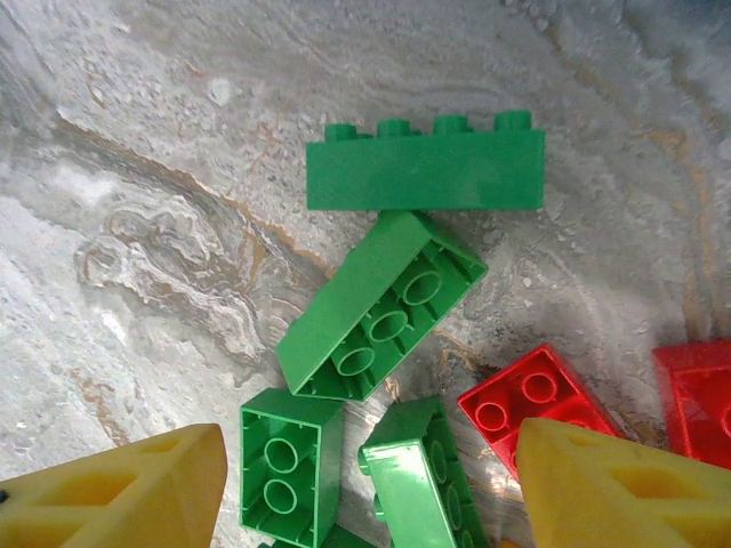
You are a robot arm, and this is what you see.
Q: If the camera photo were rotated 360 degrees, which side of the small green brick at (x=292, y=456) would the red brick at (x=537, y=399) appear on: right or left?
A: Right
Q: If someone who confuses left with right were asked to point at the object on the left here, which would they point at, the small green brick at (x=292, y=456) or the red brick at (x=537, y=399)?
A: The red brick
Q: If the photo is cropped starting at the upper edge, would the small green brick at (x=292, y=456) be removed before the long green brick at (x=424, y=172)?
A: No
